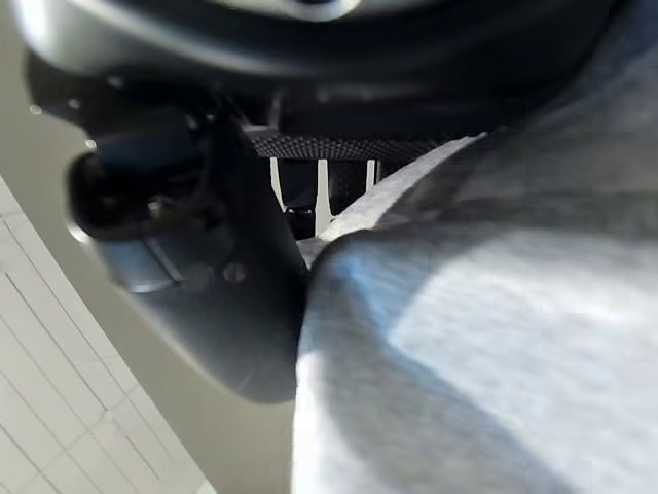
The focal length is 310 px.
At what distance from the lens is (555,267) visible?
49 mm

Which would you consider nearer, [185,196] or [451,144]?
[185,196]

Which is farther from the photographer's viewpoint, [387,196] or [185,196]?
[387,196]

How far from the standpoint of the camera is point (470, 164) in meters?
0.072

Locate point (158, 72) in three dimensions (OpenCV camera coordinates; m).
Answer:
(-0.026, -0.028, 0.047)

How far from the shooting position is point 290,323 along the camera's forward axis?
0.073 m

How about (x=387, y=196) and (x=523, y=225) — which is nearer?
(x=523, y=225)

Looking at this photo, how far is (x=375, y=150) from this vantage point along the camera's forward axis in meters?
0.094

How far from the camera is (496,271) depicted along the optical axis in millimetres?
55

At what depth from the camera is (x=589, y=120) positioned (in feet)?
0.192

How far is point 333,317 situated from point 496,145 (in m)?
0.053

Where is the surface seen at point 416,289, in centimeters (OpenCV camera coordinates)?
(1.7, 0.6, 6.1)

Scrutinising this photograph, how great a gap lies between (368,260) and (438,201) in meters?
0.023

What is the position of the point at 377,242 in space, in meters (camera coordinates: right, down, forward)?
(0.011, -0.003, 0.068)

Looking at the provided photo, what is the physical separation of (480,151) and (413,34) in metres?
0.035

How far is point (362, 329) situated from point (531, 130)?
55mm

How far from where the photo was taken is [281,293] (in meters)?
0.068

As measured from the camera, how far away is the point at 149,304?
6.0 cm

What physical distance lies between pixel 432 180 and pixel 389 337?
0.042 meters

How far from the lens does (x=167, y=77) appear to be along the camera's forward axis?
48 mm

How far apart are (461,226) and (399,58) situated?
32 mm
